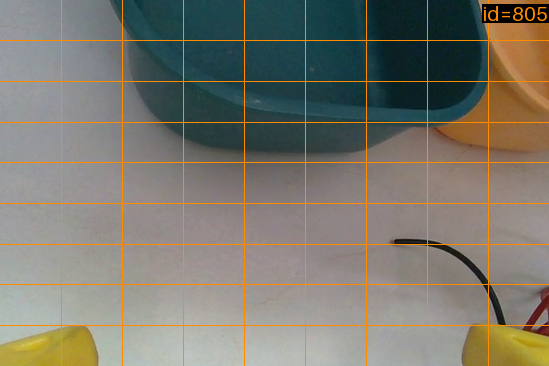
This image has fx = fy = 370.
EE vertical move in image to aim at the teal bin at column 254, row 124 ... up
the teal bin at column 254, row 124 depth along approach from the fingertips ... 0.065 m
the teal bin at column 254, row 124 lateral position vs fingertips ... left by 0.009 m
